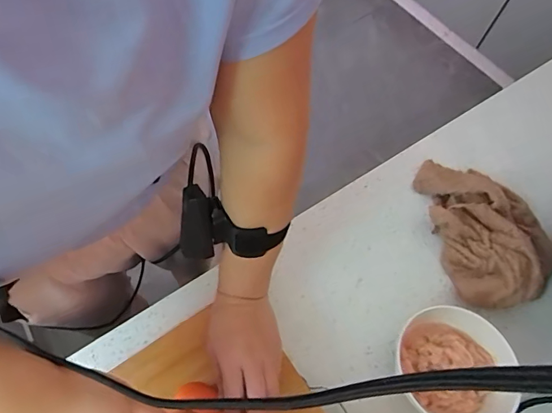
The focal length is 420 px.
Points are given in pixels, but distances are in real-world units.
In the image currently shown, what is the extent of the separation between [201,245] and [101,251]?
0.313 feet

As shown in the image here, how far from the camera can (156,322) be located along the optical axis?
0.51 m

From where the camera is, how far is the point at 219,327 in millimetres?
448

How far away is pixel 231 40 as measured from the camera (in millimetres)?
233

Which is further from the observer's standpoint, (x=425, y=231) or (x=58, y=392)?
(x=425, y=231)

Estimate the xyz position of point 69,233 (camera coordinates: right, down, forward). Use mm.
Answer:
(-159, 20, 303)

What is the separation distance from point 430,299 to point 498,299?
0.07 metres

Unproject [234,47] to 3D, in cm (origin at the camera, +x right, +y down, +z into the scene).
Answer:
(-2.5, -9.5, 23.9)

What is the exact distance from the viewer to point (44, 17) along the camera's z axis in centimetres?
16.0

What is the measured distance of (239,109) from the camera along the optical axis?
0.29 m

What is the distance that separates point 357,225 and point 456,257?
124mm

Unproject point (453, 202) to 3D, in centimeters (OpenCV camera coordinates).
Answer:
(23.1, -0.8, 58.9)

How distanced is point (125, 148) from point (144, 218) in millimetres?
162

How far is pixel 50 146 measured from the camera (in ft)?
0.70

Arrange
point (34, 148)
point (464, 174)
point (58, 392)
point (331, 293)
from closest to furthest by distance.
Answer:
1. point (34, 148)
2. point (58, 392)
3. point (331, 293)
4. point (464, 174)

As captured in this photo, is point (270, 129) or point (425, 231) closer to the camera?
point (270, 129)

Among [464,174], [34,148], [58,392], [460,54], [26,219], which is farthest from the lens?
[460,54]

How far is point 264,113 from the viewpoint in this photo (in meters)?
0.29

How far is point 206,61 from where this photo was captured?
8.97 inches

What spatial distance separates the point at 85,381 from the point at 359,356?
1.018 feet

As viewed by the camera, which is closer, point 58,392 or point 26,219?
point 26,219

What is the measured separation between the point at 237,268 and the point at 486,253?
0.31 m

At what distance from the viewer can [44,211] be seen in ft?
0.85
